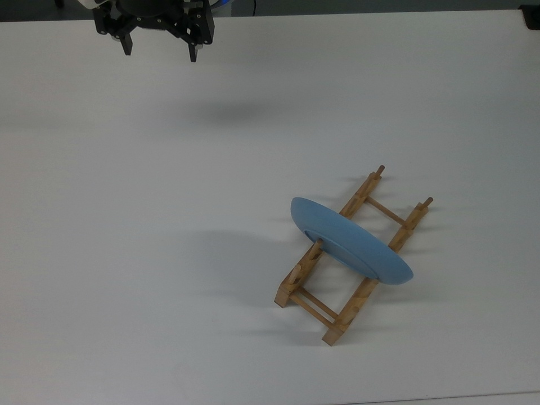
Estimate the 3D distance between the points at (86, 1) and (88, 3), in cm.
0.4
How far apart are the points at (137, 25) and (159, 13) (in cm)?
5.5
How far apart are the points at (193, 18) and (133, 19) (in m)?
0.073
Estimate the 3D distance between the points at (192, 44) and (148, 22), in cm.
6.3
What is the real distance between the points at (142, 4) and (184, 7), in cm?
6.4
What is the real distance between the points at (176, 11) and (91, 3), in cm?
12.4
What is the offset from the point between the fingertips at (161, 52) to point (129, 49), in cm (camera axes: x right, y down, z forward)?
-4.4, -0.2, -0.3
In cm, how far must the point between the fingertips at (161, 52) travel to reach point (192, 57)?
4.9
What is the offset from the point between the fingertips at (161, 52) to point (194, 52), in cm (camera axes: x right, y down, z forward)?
5.0, 0.6, -2.1
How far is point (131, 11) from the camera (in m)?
0.579
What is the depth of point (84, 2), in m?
0.508
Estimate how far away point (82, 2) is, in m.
0.509
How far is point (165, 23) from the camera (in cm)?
61.9
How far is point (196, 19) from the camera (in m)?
0.616
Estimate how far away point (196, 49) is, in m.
0.681
